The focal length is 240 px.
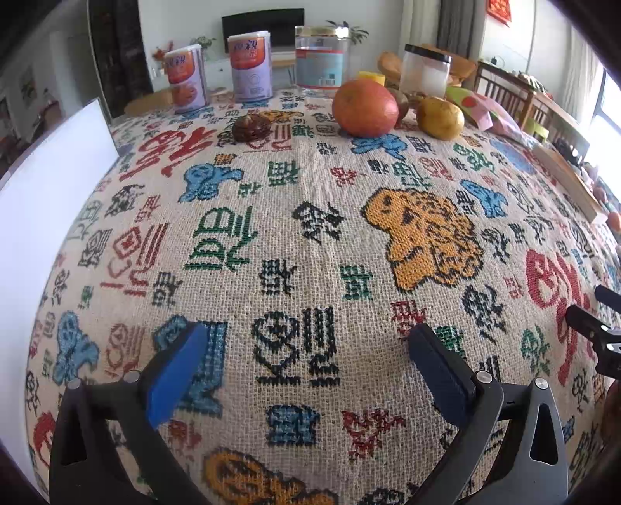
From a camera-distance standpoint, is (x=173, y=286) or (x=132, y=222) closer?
(x=173, y=286)

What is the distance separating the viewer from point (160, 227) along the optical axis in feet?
0.507

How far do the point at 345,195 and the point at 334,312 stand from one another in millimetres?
92

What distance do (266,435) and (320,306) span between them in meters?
0.069

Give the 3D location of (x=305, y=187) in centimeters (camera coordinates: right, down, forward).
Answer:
(-0.1, -5.2, 17.6)

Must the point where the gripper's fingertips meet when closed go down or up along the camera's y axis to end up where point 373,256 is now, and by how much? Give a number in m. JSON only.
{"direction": "up", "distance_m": 0.035}

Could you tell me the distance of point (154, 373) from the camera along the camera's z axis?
0.208ft

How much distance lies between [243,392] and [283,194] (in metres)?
0.133

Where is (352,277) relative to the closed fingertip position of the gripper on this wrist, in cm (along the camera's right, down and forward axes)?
(2.5, -2.3, 0.1)

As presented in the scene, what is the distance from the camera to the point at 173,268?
5.26 inches

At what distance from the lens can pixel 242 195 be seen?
17.3 centimetres

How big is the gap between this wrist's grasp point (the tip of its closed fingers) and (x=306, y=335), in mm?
19

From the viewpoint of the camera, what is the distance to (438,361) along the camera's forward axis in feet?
0.248

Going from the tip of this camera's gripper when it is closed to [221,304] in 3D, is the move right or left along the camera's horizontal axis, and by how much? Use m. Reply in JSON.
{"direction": "left", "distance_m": 0.045}

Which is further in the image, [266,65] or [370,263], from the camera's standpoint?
[266,65]

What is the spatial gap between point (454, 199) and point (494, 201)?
0.195ft

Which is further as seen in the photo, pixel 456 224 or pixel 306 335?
pixel 456 224

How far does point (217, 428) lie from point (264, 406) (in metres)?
0.026

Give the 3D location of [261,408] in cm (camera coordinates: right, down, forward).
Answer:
(-2.0, 6.8, 9.0)

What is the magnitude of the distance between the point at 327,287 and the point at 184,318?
8.0 centimetres

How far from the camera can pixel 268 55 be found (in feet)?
0.863

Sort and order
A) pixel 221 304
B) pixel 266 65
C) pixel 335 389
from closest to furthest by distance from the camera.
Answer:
pixel 335 389 < pixel 221 304 < pixel 266 65

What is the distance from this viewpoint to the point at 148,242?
147mm

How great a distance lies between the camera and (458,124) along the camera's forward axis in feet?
0.717

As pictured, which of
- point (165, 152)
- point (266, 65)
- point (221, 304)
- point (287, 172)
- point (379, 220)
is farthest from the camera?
point (266, 65)

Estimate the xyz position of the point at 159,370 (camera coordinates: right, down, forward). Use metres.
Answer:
(-0.052, 0.040, 0.066)

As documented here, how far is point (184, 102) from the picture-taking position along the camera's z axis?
11.62 inches
